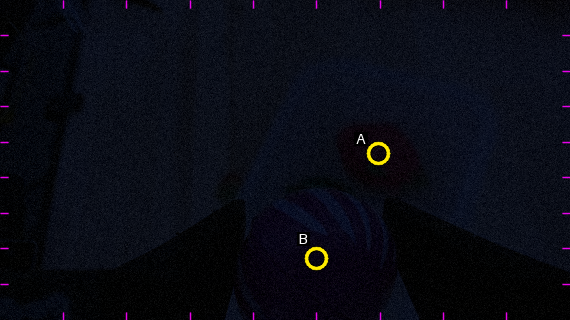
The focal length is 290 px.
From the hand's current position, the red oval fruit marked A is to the right.
